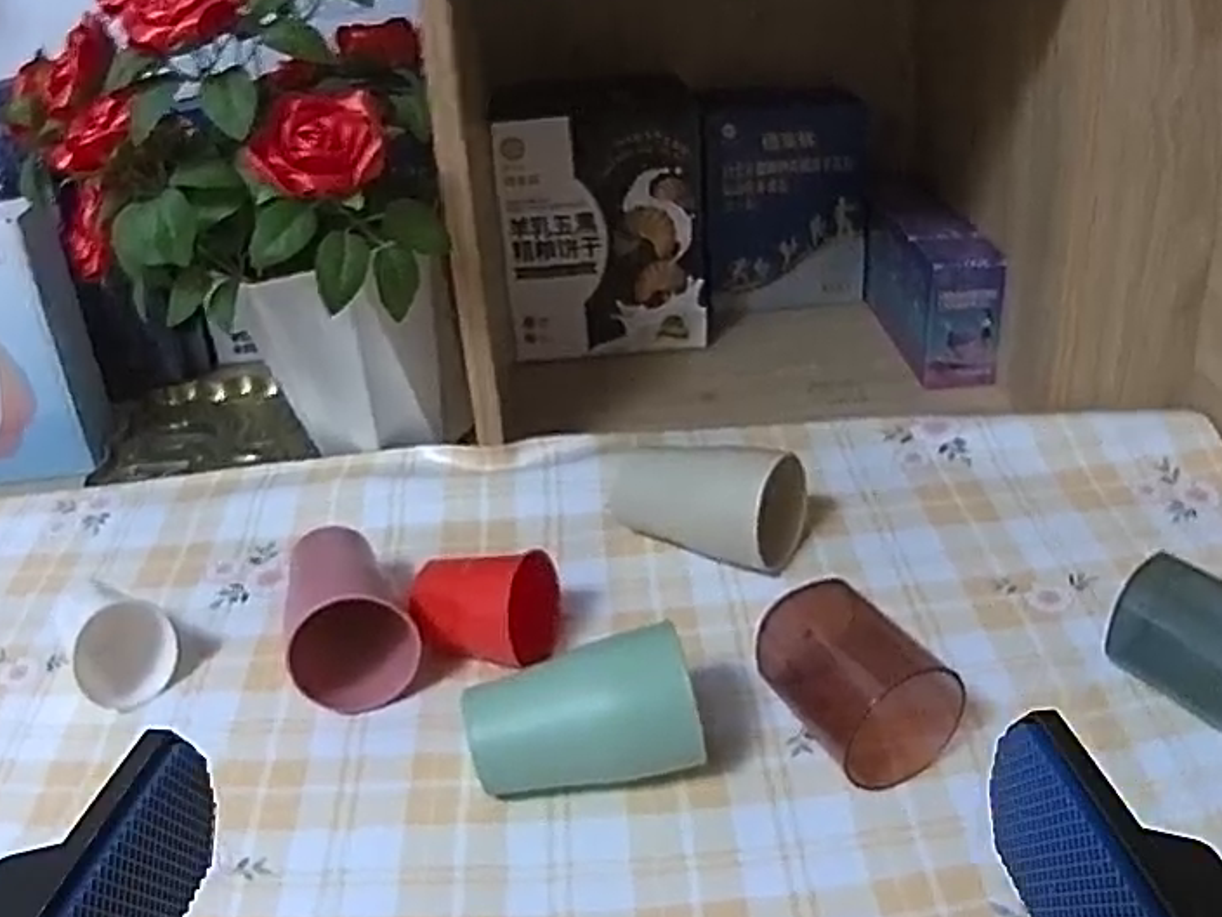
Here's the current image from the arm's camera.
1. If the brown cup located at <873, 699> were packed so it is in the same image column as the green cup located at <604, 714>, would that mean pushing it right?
no
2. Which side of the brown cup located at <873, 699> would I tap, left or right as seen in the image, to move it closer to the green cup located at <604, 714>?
right
